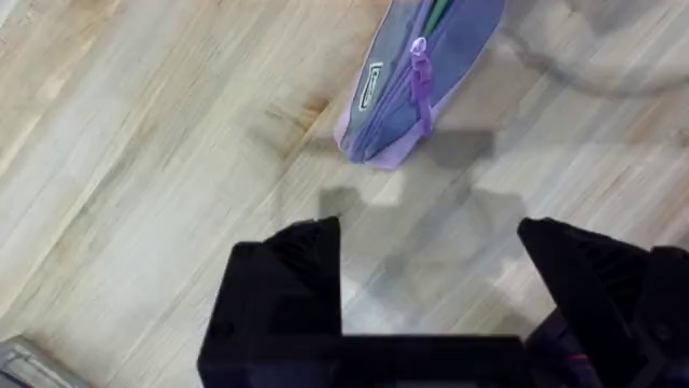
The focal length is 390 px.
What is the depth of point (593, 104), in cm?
35.3
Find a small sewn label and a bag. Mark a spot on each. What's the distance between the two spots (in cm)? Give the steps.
Small sewn label: pixel (374, 69), depth: about 30.9 cm
Bag: pixel (417, 65), depth: about 27.3 cm
Offset across the image: about 2.8 cm
Depth offset = 30.9 - 27.3 = 3.6 cm
Straight-line distance = sqrt(offset across the image^2 + depth offset^2) = sqrt(2.8^2 + 3.6^2) = 4.6 cm
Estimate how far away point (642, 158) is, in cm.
35.2
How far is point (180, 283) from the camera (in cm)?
40.8
